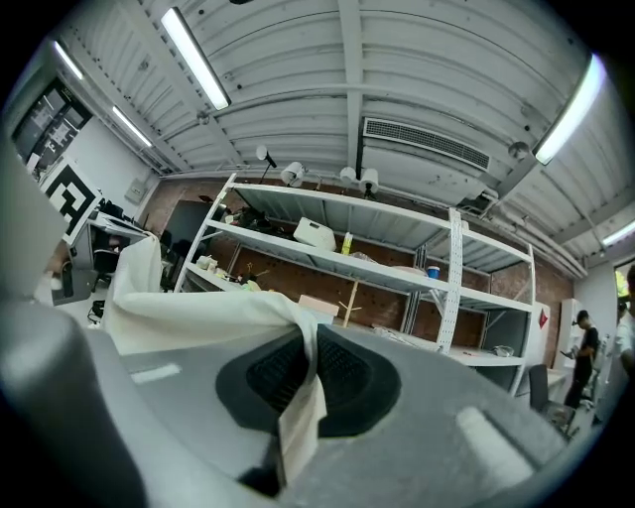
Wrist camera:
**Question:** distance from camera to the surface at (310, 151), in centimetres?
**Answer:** 180.8 cm

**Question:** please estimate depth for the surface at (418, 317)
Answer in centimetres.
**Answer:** 119.7 cm

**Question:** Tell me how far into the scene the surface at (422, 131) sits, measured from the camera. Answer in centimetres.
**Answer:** 90.3 cm

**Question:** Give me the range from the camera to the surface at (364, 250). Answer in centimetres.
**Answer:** 148.4 cm

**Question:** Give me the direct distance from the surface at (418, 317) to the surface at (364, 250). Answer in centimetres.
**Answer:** 85.7 cm

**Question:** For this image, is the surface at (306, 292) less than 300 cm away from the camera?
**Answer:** Yes

